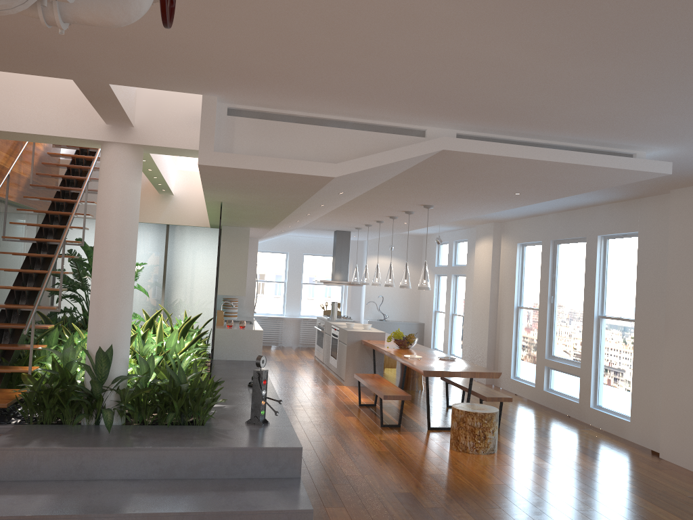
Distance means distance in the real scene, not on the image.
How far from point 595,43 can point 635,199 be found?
15.5 ft

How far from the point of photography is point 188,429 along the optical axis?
4.66 meters

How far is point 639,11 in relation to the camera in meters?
2.33

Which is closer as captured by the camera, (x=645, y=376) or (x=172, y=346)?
(x=172, y=346)

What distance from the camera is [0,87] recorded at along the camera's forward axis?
4550 millimetres

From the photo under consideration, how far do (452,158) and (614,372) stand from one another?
166 inches

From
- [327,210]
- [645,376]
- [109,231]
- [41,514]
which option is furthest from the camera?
[327,210]

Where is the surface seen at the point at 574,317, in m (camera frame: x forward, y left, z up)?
(7.98, -3.03, -0.76)

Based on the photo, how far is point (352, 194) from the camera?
6.07m

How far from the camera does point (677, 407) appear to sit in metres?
5.85

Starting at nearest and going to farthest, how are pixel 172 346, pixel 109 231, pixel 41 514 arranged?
1. pixel 41 514
2. pixel 109 231
3. pixel 172 346

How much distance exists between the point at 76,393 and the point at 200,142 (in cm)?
221

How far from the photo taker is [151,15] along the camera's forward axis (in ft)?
8.62

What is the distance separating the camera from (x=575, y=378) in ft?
25.8

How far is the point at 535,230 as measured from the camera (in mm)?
8954

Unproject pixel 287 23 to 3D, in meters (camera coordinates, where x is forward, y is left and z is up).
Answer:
(2.63, 0.26, 1.04)

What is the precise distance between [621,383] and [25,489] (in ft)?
20.1

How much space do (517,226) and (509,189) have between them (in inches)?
163

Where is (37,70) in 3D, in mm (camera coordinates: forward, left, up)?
(3481, 1792, 1097)

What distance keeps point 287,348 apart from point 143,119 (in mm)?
9174

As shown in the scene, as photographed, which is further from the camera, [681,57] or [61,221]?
[61,221]

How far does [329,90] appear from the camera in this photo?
11.6 ft

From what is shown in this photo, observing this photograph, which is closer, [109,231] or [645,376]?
[109,231]
